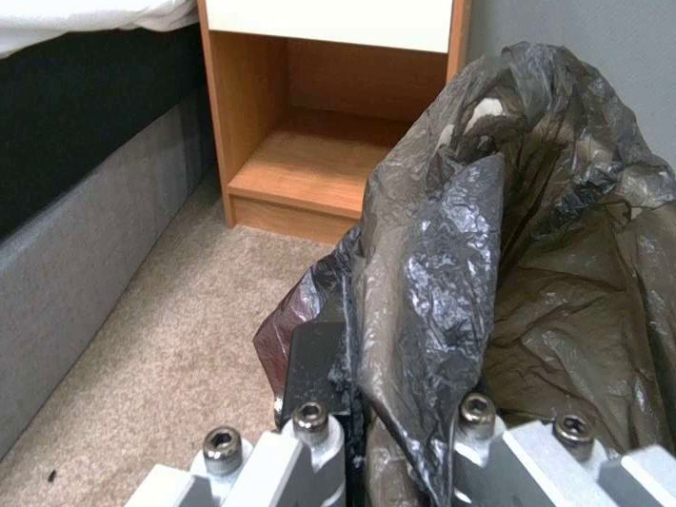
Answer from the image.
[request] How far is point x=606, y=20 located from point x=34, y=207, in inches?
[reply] Approximately 34.8 inches
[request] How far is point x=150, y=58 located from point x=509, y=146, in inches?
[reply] Approximately 26.3 inches
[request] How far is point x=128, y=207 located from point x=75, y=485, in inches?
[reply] Approximately 13.0 inches
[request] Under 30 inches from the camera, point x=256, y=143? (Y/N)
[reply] N
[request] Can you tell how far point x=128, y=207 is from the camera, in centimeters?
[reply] Approximately 74.0 centimeters
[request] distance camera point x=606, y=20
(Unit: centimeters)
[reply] Approximately 78.8 centimeters
